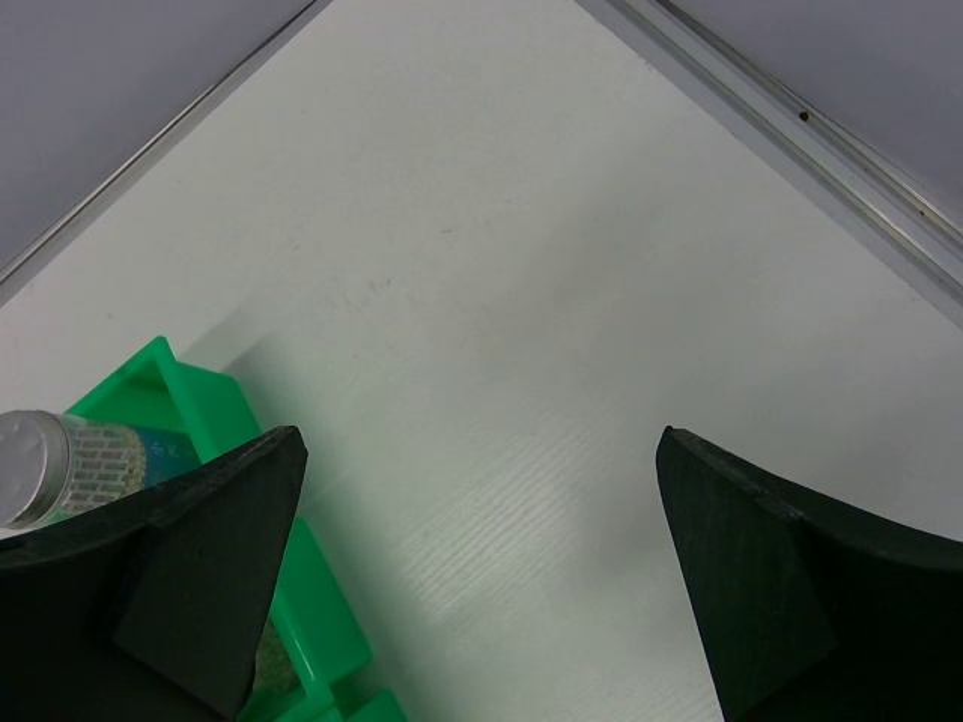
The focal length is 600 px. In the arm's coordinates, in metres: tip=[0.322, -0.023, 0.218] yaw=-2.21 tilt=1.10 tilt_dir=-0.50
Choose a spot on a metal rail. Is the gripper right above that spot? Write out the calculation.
Metal rail: pixel (813, 136)
Going straight down, the gripper lands at: (583, 471)
Error right in the image ≈ 0.160 m
Error up in the image ≈ 0.221 m
Image right, in the arm's axes = (cos(yaw), sin(yaw)) = (cos(-2.21), sin(-2.21)) = (-0.597, -0.803)
Image up, in the arm's axes = (-sin(yaw), cos(yaw)) = (0.803, -0.597)
Move = error right × image right + error up × image up = 0.160 × (-0.597, -0.803) + 0.221 × (0.803, -0.597) = (0.082, -0.260) m
Target = tip + move = (0.322, -0.023) + (0.082, -0.260) = (0.404, -0.283) m
Distance to move = √(0.082² + (-0.260)²) = 0.273 m
Lined up (within 0.02 m)? 0.273 ≥ 0.02, so no
